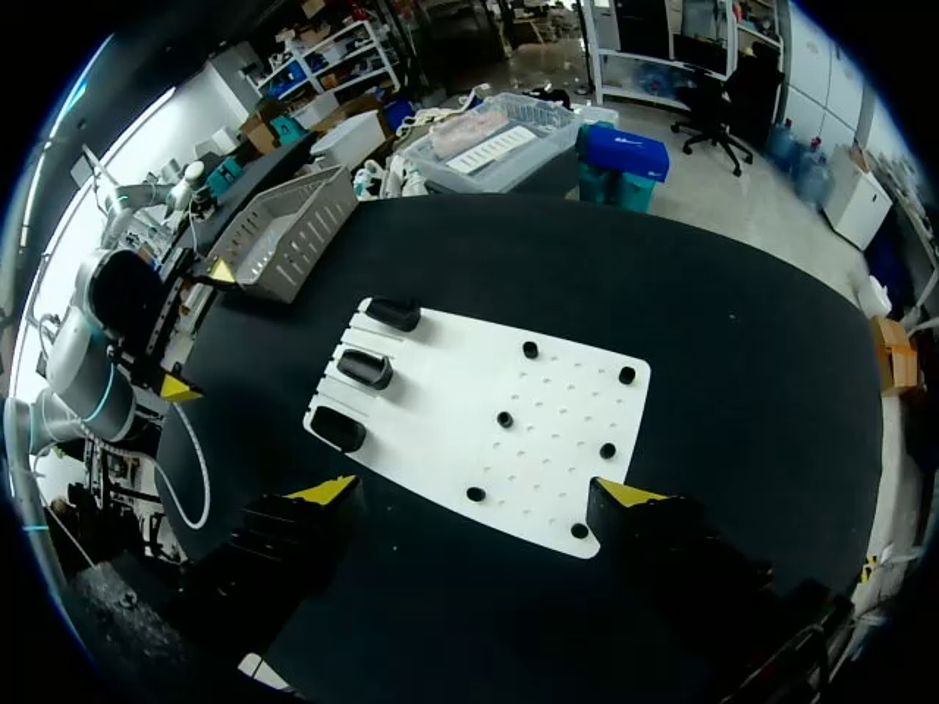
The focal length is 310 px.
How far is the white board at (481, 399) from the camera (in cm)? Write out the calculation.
Physical span ≈ 15.7 cm
Edges: (443, 505), (508, 327)
Apparent span = sqrt((508 - 443)^2 + (505 - 327)^2) = 189 px
Depth = focal length * physical span / apparent span = 310 * 15.7 / 189 = 25.8 cm
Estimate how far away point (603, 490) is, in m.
0.090
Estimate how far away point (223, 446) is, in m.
0.325
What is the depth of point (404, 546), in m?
0.222
